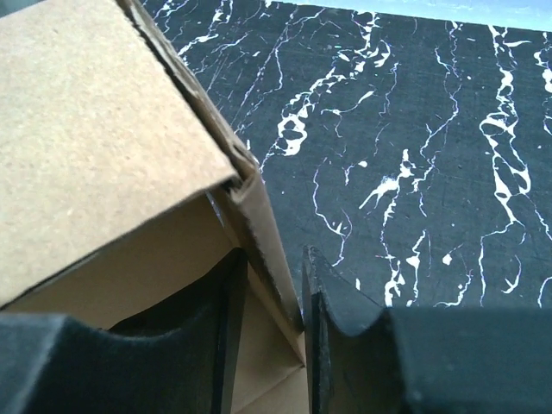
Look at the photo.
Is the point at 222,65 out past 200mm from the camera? Yep
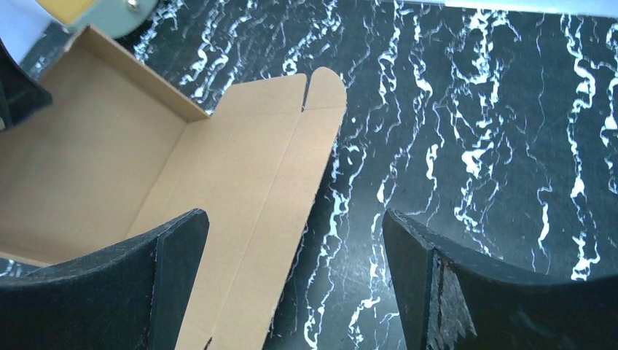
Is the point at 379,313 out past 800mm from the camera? Nope
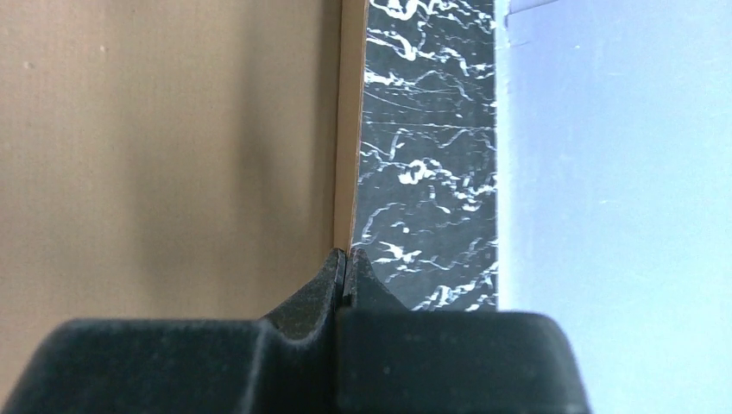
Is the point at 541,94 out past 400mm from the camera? Yep
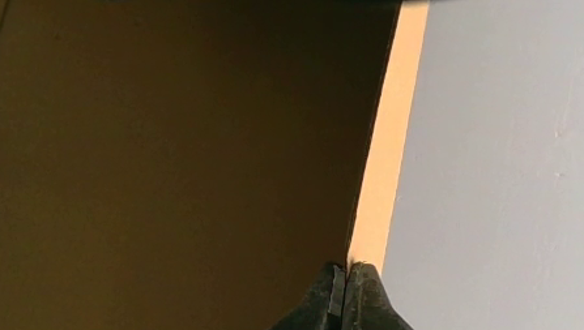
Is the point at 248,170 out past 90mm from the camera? Yep
